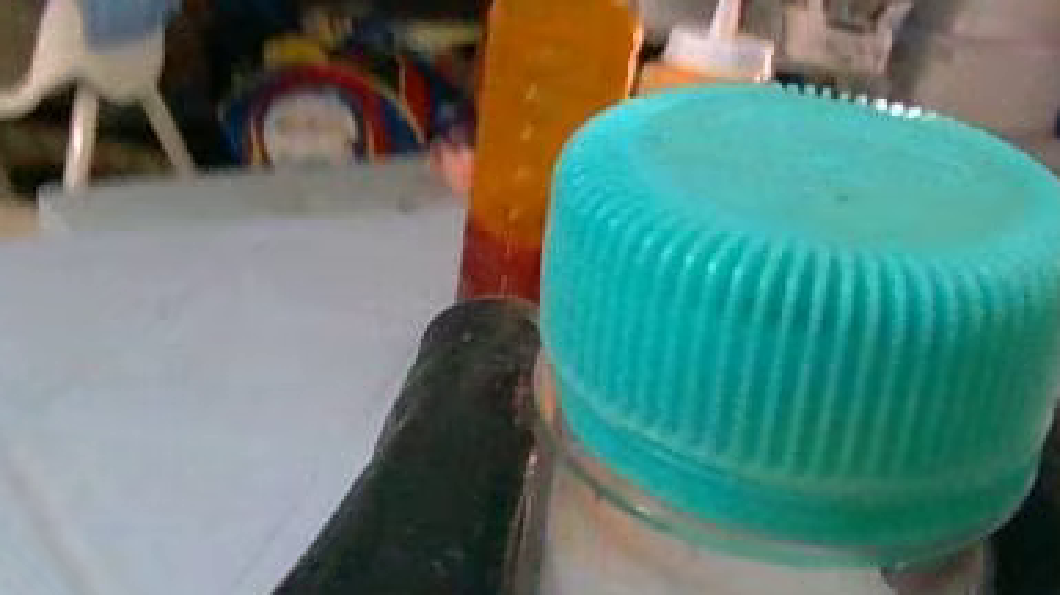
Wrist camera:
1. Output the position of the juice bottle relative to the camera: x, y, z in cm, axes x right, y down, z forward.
(-2.5, -10.7, 44.4)
